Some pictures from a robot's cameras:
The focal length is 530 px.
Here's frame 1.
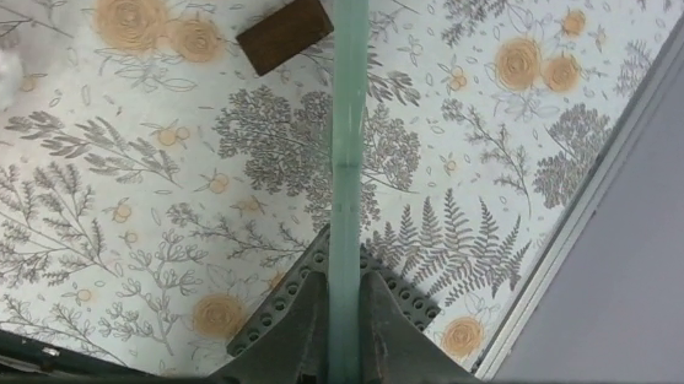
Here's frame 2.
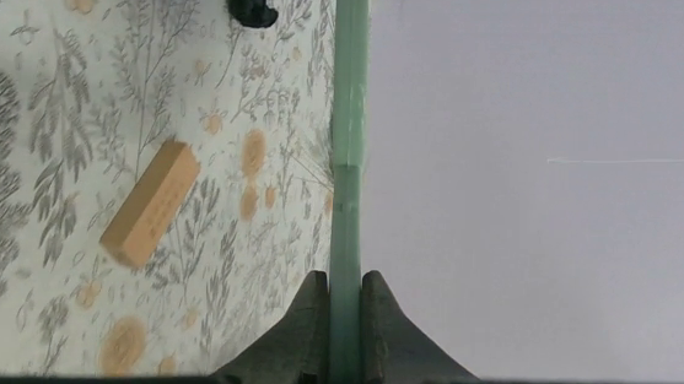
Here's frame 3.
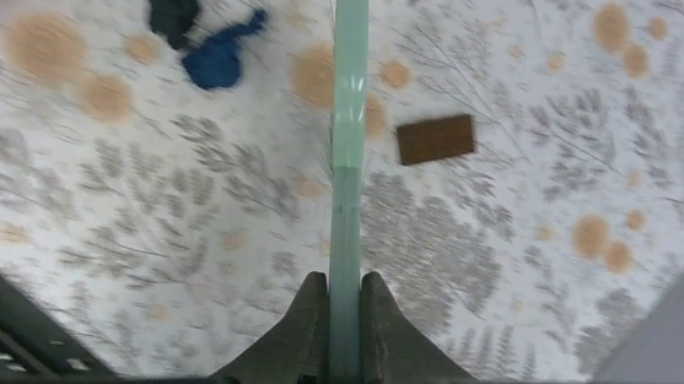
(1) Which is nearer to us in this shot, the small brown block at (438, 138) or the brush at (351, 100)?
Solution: The brush.
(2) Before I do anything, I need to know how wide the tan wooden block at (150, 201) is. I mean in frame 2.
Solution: About 27 millimetres.
